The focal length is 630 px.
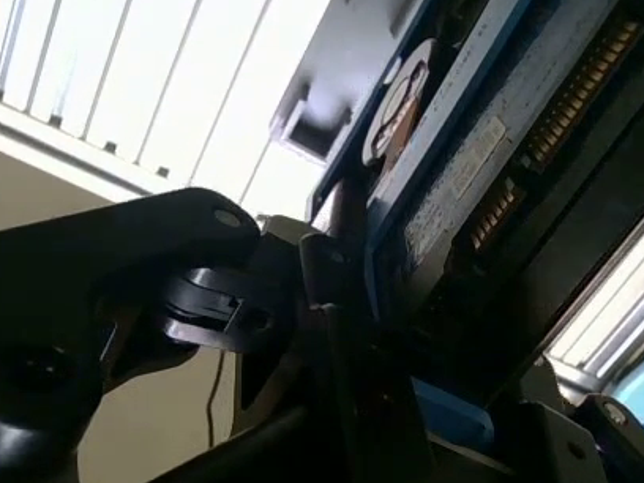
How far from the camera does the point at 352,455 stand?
0.240 feet

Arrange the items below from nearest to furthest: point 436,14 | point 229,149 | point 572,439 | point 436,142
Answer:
point 572,439, point 436,142, point 436,14, point 229,149

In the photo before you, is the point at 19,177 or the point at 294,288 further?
the point at 19,177

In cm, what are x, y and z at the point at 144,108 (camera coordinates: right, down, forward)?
(-12.5, -9.4, 46.2)

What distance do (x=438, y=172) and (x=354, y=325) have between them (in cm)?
4.4

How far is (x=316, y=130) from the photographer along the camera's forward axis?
1.474ft

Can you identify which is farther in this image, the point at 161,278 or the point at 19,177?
the point at 19,177

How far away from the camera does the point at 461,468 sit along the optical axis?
9.1 cm

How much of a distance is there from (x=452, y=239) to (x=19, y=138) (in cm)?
45.2

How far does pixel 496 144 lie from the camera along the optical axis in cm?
10.9

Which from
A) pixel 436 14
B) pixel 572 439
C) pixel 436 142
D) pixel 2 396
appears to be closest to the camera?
pixel 2 396

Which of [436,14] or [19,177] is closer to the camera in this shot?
[436,14]

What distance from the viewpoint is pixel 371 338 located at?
97 mm

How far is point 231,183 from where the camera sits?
484 mm

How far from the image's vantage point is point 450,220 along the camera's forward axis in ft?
0.369

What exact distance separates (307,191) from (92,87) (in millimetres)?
166

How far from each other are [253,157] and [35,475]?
1.362 feet

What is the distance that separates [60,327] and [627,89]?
0.084m

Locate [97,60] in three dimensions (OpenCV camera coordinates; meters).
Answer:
(-0.153, -0.123, 0.449)

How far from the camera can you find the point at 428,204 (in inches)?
4.90

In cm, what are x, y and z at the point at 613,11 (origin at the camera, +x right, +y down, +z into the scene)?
(4.4, -3.5, 9.2)

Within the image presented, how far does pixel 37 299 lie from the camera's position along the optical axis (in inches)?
3.13

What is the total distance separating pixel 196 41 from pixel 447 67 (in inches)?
12.55
